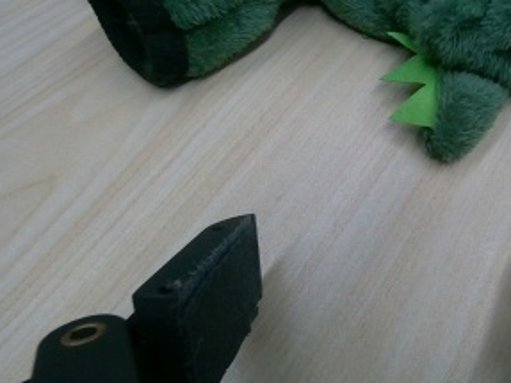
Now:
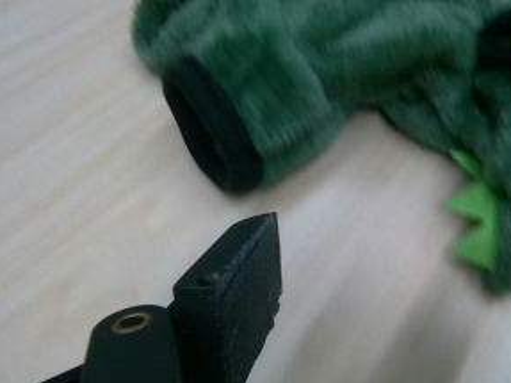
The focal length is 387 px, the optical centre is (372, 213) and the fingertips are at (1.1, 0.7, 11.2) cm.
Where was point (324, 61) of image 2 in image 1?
out of view
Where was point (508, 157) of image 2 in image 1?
[435, 17]
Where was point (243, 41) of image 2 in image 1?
out of view
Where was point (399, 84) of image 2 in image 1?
out of view
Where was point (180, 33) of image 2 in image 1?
out of view
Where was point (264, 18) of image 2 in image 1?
out of view
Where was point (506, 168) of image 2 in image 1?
[434, 29]
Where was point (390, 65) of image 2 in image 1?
out of view
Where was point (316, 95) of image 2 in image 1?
out of view
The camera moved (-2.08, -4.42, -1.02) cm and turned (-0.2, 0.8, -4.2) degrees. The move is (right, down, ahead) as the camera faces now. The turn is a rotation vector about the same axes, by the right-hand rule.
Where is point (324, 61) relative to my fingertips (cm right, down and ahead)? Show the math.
In image 1: out of view, so can't triangulate
Depth ≈ 14.0 cm
Right of the camera = (x − centre x) × depth / focal length = (324 − 372) × 14.0 / 387 = -1.7 cm
Down from the camera = (y − centre y) × depth / focal length = (61 − 213) × 14.0 / 387 = -5.5 cm
Offset = (right, down, depth) − fingertips = (-1.7, -5.5, 14.0) − (1.1, 0.7, 11.2) = (-2.8, -6.2, 2.8) cm
Between the fingers? no
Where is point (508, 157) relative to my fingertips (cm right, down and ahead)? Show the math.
In image 1: (435, 17)
Lens distortion: small
Without the rotation = (435, 17) rotated by (0.2, -0.8, 4.2) degrees = (444, 21)
Disparity in y = 21 − 157 = -136 px
Pixels from centre = 21 − 213 = -192 px
Depth = (focal length × move down − pixels from centre × move ahead) / disparity = (387 × (-4.42) − (-192) × (-1.02)) / (-136) = (-1710.54 − 195.84) / (-136) = -1906.38 / (-136) = 14.0 cm
Right of the camera = (x − centre x) × depth / focal length = (508 − 372) × 14.0 / 387 = 4.9 cm
Down from the camera = (y − centre y) × depth / focal length = (157 − 213) × 14.0 / 387 = -2.0 cm
Offset = (right, down, depth) − fingertips = (4.9, -2.0, 14.0) − (1.1, 0.7, 11.2) = (3.8, -2.7, 2.8) cm
Between the fingers? no
